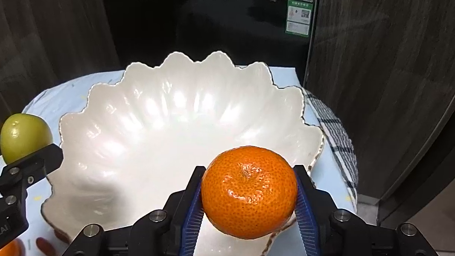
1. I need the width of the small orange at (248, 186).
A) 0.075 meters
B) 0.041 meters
B)
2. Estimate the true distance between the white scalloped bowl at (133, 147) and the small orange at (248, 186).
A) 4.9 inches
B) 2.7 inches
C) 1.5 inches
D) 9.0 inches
D)
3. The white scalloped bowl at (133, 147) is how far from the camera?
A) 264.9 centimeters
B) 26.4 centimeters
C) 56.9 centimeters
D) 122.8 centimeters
B)
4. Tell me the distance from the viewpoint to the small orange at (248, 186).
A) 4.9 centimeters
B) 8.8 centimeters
B)
